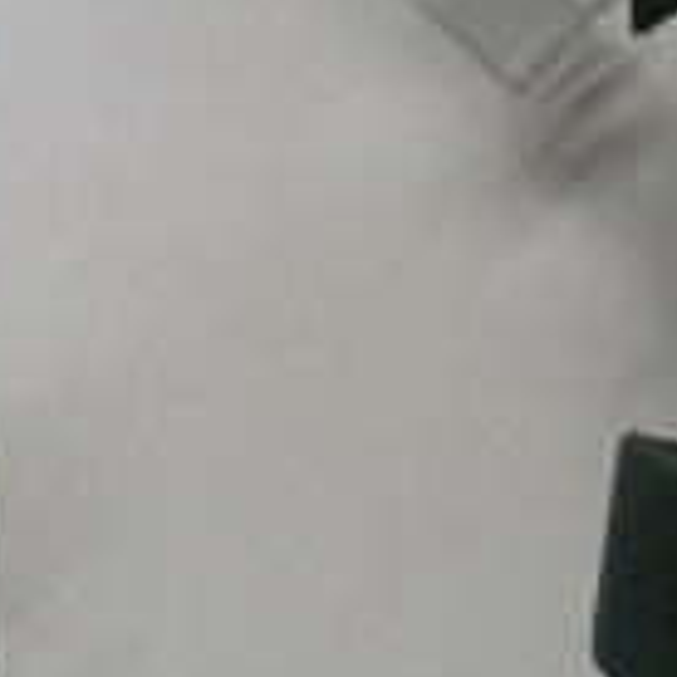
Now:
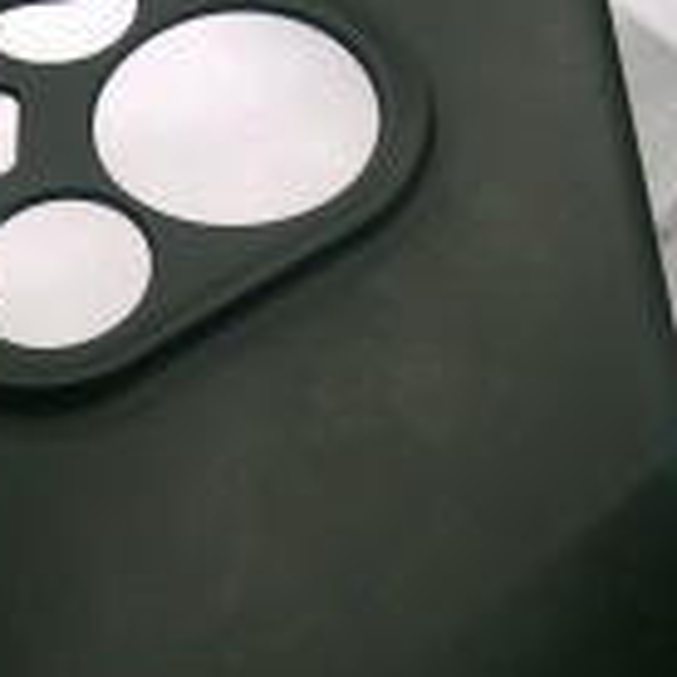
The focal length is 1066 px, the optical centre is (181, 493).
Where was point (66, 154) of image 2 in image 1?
moved
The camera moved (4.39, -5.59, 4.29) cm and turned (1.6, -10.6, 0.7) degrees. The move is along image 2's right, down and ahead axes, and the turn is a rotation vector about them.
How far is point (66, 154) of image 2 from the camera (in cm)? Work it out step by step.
Same point in image 1: it moved, so can't triangulate
Estimated depth ≈ 9.9 cm
